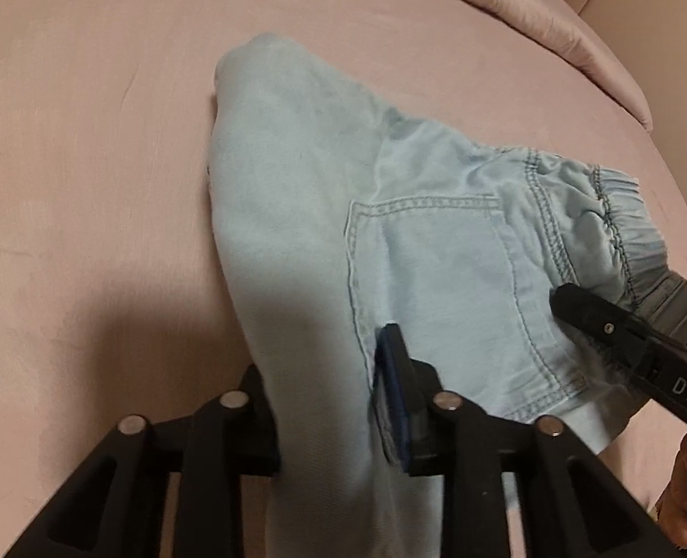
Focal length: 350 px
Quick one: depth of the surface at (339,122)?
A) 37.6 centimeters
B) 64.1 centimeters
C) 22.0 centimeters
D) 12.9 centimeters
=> D) 12.9 centimeters
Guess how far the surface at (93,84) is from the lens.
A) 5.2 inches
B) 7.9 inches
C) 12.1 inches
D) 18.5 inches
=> A) 5.2 inches
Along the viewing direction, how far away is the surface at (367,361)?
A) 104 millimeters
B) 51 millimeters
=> A) 104 millimeters
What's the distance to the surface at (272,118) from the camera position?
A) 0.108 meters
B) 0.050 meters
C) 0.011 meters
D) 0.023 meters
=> A) 0.108 meters
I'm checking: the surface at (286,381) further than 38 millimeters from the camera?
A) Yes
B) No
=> A) Yes
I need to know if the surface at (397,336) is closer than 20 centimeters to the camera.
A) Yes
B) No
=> A) Yes
